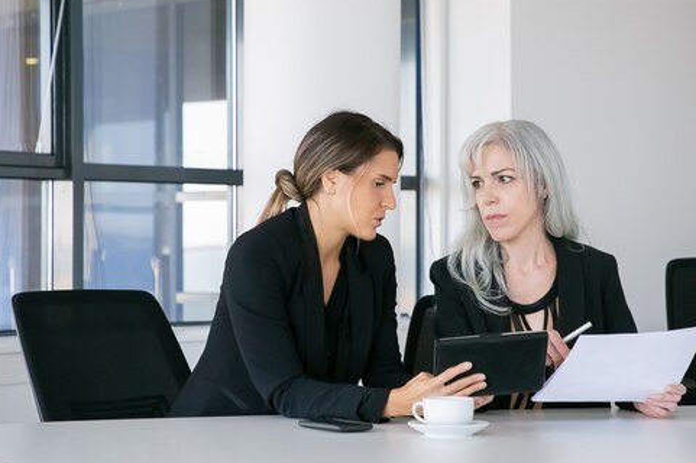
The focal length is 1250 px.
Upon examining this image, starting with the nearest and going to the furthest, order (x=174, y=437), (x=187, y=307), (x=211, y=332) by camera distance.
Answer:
1. (x=174, y=437)
2. (x=211, y=332)
3. (x=187, y=307)

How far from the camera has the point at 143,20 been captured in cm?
513

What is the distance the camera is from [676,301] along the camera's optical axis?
3833mm

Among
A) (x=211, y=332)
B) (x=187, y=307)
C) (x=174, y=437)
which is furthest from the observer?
(x=187, y=307)

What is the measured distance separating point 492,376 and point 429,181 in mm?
3273

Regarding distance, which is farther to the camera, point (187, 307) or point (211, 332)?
point (187, 307)

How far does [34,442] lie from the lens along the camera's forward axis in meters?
2.30

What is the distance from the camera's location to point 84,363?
299 centimetres

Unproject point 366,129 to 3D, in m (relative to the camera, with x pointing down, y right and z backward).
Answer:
(-0.24, 0.04, -2.94)

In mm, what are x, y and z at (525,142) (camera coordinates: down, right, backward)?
(-226, 452, -3186)

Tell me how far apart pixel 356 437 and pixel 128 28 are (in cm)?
307

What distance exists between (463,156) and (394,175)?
1.13ft

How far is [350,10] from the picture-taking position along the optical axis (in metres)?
4.29

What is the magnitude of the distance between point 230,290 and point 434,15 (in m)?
3.25

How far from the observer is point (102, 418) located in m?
3.01

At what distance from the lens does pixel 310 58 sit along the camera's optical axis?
4.24m

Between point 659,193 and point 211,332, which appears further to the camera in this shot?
point 659,193

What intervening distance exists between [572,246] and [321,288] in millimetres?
729

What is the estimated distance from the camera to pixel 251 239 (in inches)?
110

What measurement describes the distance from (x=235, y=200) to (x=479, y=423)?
3.08 m

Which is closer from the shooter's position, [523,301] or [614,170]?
[523,301]

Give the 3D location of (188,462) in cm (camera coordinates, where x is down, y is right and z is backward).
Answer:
(39, -27, -210)

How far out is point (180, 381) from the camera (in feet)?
10.3
